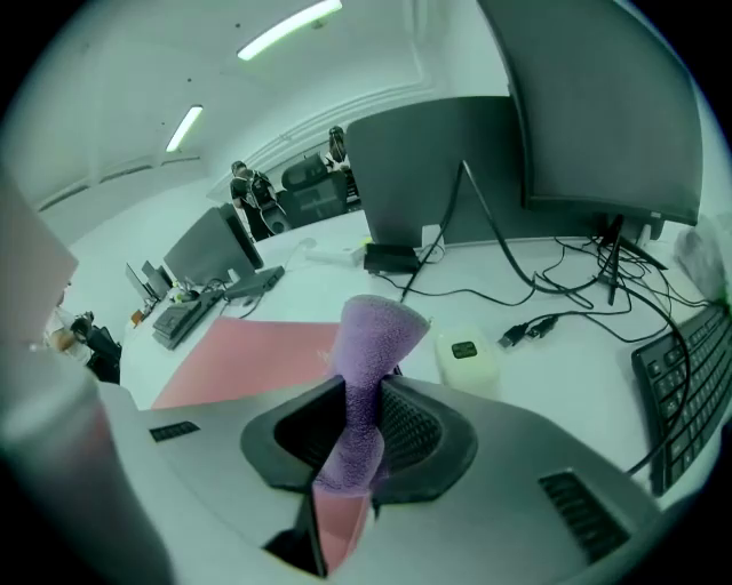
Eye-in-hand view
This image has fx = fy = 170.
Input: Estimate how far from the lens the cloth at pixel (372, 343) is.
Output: 97 mm
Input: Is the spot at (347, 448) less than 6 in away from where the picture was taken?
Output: yes
